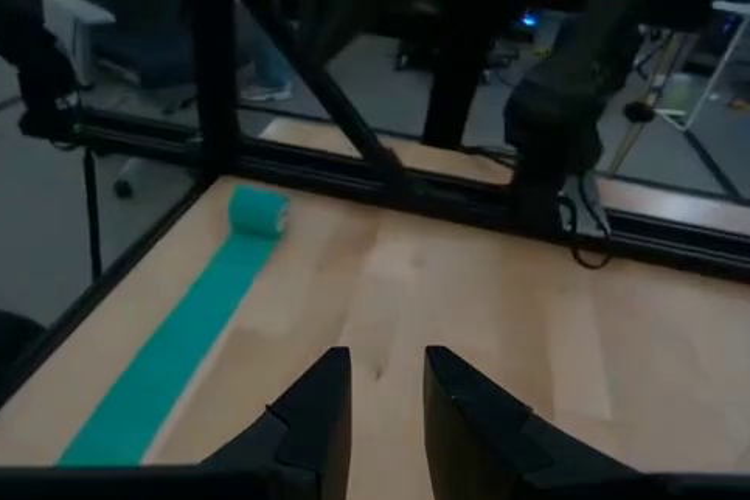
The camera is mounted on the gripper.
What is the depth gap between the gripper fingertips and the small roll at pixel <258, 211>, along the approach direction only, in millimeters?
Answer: 403 millimeters
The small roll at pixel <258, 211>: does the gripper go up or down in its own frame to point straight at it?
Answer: down
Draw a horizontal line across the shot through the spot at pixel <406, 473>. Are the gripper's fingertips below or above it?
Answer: above
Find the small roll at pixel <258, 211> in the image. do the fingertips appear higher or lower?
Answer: lower
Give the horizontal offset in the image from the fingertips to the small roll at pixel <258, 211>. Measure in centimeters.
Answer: left: 8.5 centimeters
